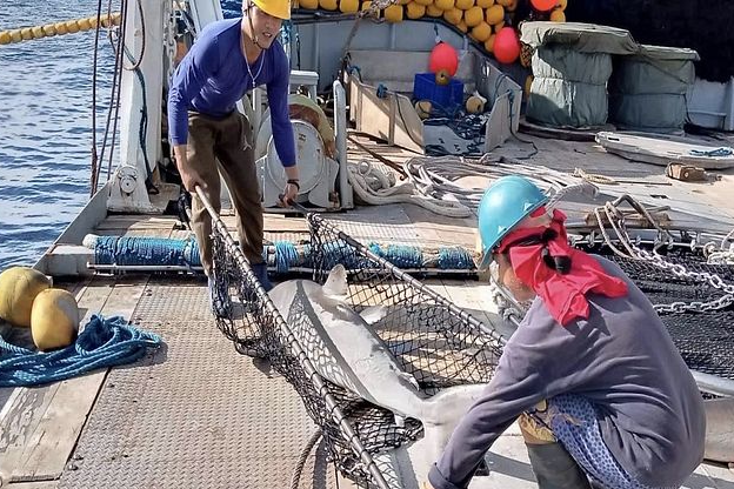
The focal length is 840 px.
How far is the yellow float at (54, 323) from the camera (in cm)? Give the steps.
Endpoints: (54, 287), (54, 349)
True size ≈ 33.2 cm
Apparent size = 349 - 287 = 62 px
Distance = focal length × true size / apparent size = 840 × 33.2 / 62 = 449.8 cm
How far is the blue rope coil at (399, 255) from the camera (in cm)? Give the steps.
Endpoints: (368, 248), (423, 254)
True size ≈ 37.5 cm
Apparent size = √((423 - 368)² + (254 - 248)²) = 55 px
Distance = focal length × true size / apparent size = 840 × 37.5 / 55 = 572.7 cm
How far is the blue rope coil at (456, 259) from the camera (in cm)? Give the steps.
Endpoints: (437, 257), (473, 258)
True size ≈ 24.8 cm
Apparent size = √((473 - 437)² + (258 - 257)²) = 36 px
Distance = focal length × true size / apparent size = 840 × 24.8 / 36 = 578.7 cm
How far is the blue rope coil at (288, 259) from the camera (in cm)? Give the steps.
Endpoints: (285, 241), (285, 272)
True size ≈ 20.8 cm
Apparent size = 272 - 241 = 31 px
Distance = focal length × true size / apparent size = 840 × 20.8 / 31 = 563.6 cm
